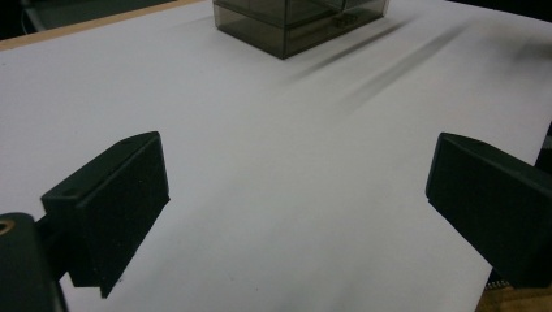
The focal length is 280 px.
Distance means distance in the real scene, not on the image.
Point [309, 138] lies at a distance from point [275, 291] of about 12.3 cm.
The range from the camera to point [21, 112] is 24.8 cm.
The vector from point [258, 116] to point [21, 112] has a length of 21.0 cm.
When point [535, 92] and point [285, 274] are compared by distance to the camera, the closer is point [285, 274].
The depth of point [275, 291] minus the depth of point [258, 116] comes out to -10.9 cm.
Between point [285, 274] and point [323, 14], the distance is 30.7 cm.
